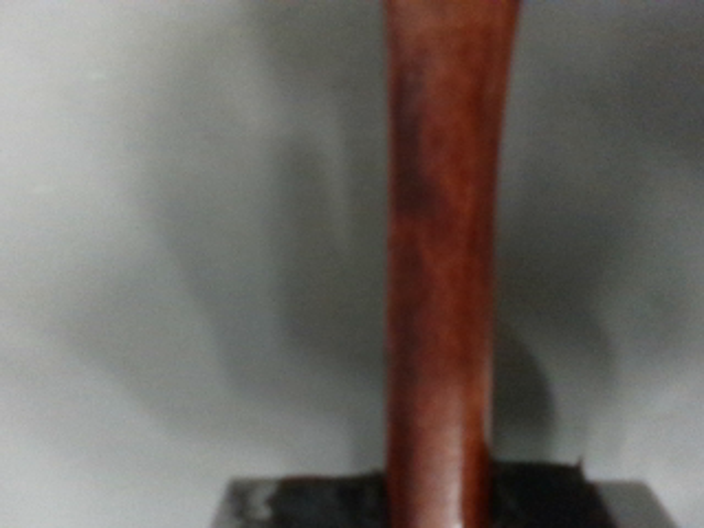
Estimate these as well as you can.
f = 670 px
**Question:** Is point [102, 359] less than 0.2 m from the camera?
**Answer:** yes

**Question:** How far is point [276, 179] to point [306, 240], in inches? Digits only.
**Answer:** 0.3

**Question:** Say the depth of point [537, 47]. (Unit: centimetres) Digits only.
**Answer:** 7.2

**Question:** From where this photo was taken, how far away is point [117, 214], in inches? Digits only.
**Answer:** 3.3

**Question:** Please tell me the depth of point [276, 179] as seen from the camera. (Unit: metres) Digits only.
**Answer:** 0.080

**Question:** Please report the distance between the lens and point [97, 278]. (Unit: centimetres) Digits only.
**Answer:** 8.8

